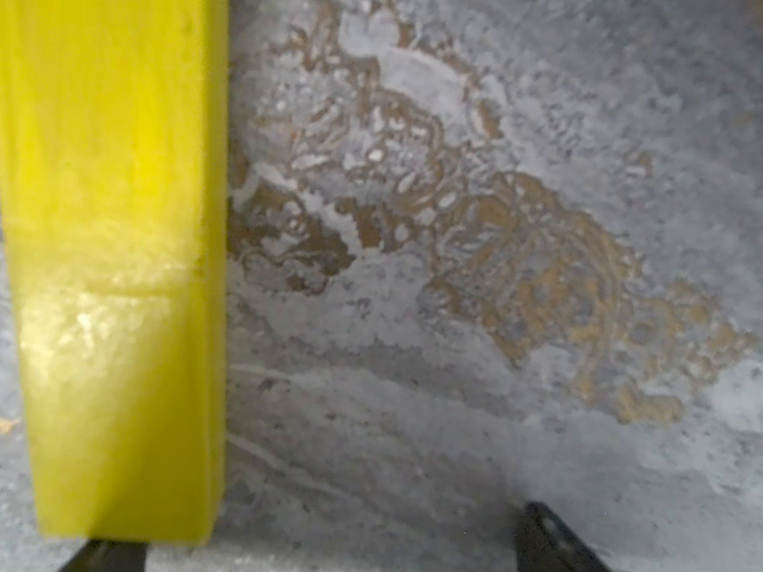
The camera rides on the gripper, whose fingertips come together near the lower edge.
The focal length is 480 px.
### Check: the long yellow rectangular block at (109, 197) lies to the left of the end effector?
yes

